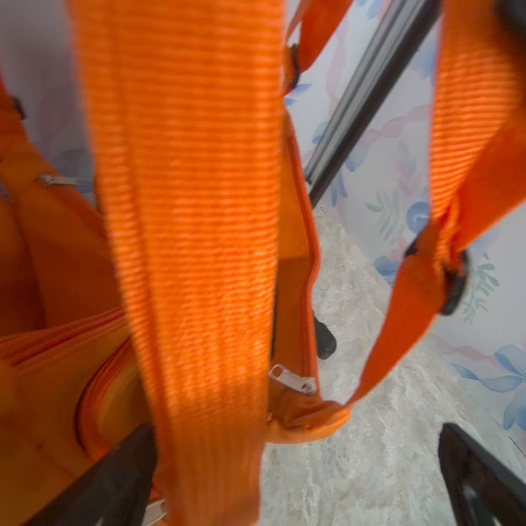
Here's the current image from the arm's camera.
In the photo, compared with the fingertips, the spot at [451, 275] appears higher.
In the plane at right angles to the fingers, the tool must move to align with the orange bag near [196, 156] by 20 mm left and 81 mm up.
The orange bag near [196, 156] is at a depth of 55 mm.
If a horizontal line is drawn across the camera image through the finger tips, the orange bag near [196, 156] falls above it.
